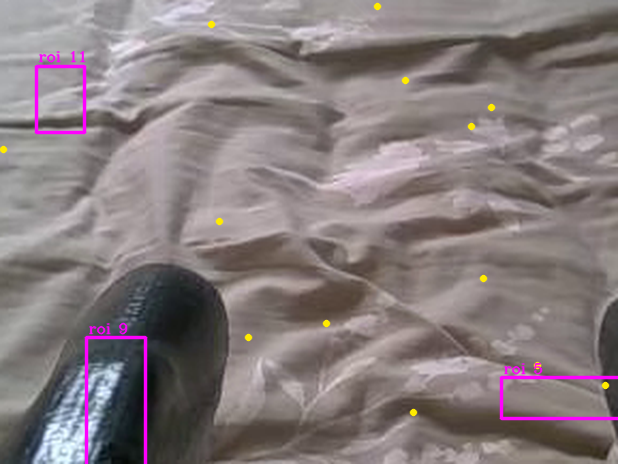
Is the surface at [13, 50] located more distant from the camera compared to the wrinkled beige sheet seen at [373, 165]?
yes

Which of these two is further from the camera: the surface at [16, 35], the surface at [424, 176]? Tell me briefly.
Looks like the surface at [16, 35].

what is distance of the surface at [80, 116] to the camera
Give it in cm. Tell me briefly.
Estimated at 58.2 centimetres.

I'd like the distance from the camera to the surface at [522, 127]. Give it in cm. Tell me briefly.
Around 57.4 centimetres.

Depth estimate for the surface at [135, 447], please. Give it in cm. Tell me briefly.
Depth: 6.6 centimetres.

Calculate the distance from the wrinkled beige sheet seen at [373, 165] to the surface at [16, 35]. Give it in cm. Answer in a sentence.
It comes to 29.4 centimetres.

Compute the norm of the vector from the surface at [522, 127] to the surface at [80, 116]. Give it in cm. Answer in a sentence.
The distance is about 29.6 centimetres.

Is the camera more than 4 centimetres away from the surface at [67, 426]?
yes

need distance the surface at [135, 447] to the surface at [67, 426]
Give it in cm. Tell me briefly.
roughly 0.6 centimetres

